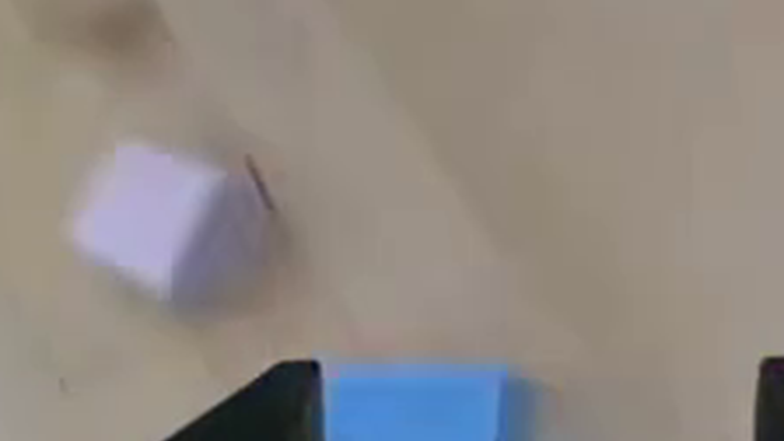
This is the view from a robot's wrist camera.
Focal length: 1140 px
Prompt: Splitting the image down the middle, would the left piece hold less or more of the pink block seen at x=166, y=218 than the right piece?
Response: more

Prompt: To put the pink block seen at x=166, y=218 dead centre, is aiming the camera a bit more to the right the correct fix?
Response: no

